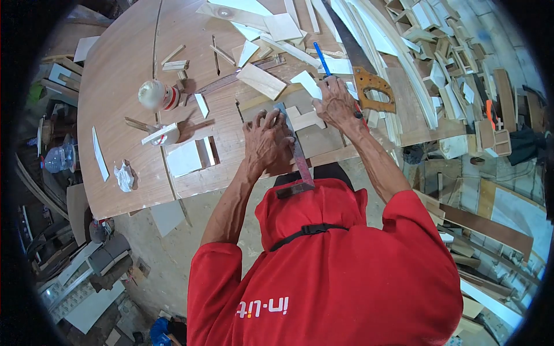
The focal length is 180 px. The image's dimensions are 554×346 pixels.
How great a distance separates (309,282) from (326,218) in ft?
0.677

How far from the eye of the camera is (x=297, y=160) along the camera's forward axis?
1.567ft

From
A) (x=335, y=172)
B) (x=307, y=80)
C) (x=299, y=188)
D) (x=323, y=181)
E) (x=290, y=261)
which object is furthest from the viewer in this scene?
(x=335, y=172)

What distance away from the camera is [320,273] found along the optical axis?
21.2 cm

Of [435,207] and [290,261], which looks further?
[435,207]

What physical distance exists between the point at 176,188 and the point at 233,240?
0.323m

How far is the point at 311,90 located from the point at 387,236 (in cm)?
39.3

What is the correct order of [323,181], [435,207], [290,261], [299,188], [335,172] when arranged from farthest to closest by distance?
[435,207] → [335,172] → [323,181] → [299,188] → [290,261]

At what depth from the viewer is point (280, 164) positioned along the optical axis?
484 millimetres

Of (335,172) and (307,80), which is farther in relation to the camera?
(335,172)

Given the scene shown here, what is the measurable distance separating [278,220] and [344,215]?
0.161 metres

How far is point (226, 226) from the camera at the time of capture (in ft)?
1.087

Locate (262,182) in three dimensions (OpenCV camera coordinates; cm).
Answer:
(-17.5, 2.7, 125.5)

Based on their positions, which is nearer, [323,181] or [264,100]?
[264,100]

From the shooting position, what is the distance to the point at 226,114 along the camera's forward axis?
46.8cm

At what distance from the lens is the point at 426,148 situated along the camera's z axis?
117.9cm

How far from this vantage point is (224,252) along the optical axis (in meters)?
0.302

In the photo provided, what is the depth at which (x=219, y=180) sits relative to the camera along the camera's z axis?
0.507 metres

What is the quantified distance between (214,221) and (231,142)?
0.801 ft

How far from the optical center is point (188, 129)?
1.542 ft

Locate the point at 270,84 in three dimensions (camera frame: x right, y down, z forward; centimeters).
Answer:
(-4.3, -25.5, 42.9)

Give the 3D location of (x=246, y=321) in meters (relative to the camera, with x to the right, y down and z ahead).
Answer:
(-0.048, 0.173, 0.159)

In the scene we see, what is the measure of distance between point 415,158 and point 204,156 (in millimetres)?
1492
